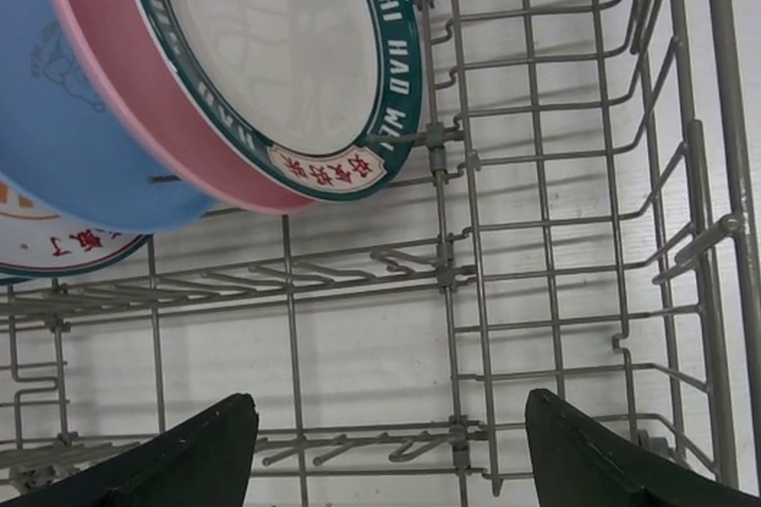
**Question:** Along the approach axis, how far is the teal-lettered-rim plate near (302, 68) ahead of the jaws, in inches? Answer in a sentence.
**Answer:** Projected onto the approach axis, the distance from the fingertips to the teal-lettered-rim plate near (302, 68) comes to 8.3 inches.

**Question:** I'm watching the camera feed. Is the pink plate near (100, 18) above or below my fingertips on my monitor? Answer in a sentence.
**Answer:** The pink plate near (100, 18) appears above the fingertips in the photo.

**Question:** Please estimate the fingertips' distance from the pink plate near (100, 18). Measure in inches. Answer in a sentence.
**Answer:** The pink plate near (100, 18) is located 7.5 inches from the end effector's fingertips.

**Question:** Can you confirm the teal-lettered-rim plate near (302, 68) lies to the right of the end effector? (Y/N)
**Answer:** N.

